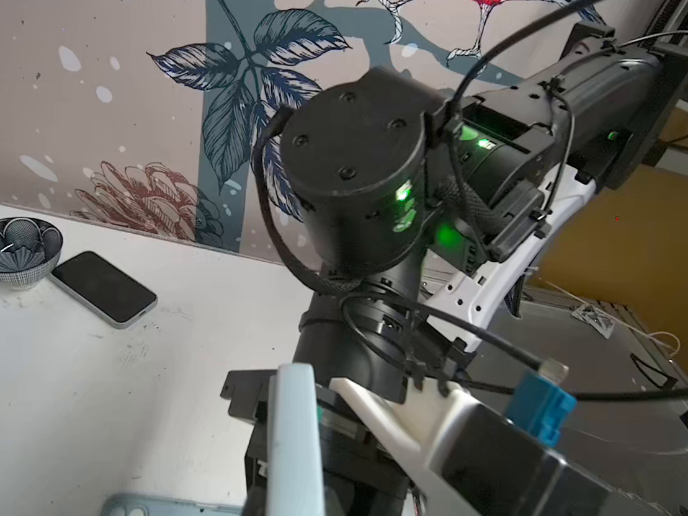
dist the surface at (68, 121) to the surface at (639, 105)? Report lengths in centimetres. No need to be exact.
I'd say 73 cm.
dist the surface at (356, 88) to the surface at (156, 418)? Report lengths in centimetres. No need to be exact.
I'd say 42 cm.
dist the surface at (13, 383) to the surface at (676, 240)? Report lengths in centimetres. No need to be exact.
I'd say 110 cm.
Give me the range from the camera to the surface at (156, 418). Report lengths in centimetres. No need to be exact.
About 45 cm from the camera.
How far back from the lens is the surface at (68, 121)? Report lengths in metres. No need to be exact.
I'd say 0.63 m.
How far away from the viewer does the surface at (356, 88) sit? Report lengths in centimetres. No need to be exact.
The camera is 19 cm from the surface at (356, 88).
